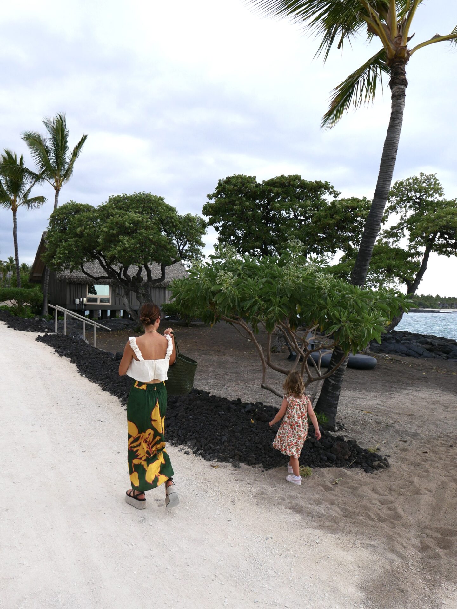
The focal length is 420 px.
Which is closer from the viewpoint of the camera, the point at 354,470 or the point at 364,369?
the point at 354,470

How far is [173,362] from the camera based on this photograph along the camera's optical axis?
12.2ft

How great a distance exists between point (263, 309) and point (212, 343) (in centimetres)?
1279

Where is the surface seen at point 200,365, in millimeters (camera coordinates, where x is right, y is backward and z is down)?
(-824, -12492, 1812)

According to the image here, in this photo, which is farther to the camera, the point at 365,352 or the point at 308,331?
the point at 365,352

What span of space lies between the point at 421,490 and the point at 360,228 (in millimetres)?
12707

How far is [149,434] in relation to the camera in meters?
3.53

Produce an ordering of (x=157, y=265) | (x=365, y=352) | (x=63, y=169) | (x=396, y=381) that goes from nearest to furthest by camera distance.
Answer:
(x=396, y=381) < (x=365, y=352) < (x=63, y=169) < (x=157, y=265)

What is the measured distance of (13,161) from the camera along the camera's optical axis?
2472cm

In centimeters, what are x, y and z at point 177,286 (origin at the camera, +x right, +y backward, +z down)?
(-70, -580, -24)

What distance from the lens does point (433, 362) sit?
638 inches

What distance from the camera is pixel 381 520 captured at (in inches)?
150

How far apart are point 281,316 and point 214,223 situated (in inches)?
549

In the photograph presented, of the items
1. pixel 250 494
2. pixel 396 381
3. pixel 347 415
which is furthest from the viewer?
pixel 396 381

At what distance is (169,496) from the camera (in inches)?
142

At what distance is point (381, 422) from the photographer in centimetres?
738

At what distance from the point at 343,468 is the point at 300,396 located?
1131 mm

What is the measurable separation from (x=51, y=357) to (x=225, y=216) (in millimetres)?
9994

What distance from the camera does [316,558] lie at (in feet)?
10.2

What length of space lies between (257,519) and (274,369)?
279cm

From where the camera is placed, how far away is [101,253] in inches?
776

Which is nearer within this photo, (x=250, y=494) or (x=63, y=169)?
(x=250, y=494)

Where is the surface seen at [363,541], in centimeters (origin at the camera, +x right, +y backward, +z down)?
(109, -342, 192)
